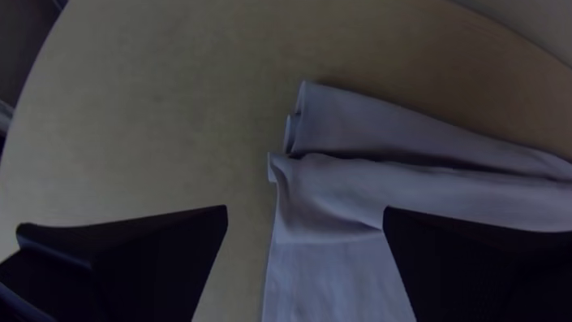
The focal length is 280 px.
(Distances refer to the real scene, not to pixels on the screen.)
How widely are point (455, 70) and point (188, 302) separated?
0.965ft

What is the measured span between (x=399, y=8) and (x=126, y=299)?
0.317 meters

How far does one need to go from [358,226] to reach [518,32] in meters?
0.380

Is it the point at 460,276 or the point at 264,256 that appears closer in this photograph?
the point at 460,276

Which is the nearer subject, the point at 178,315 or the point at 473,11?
the point at 178,315

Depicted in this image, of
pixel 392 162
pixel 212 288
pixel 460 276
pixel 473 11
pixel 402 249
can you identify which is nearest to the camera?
pixel 460 276

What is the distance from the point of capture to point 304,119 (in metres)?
0.199

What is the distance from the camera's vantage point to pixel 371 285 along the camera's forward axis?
0.179 metres

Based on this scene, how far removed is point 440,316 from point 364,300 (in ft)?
0.407

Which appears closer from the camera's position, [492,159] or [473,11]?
[492,159]

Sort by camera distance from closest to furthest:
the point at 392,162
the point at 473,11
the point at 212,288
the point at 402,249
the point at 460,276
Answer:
the point at 460,276
the point at 402,249
the point at 212,288
the point at 392,162
the point at 473,11

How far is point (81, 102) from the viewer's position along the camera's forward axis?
0.196 metres

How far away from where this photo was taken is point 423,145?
20.0cm

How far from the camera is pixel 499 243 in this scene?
1.88 inches

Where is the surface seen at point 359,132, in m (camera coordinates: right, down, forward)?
(0.054, -0.020, 0.199)

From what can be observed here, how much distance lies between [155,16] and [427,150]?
0.269 meters

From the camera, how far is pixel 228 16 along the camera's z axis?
0.225 metres

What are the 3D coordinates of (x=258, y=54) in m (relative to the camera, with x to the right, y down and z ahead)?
(-0.023, -0.087, 0.217)

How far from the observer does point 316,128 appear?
0.198m

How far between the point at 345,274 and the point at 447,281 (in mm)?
126

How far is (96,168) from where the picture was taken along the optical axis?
0.185m

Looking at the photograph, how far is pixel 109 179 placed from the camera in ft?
0.603

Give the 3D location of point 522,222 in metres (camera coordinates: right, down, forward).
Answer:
(0.226, 0.066, 0.196)
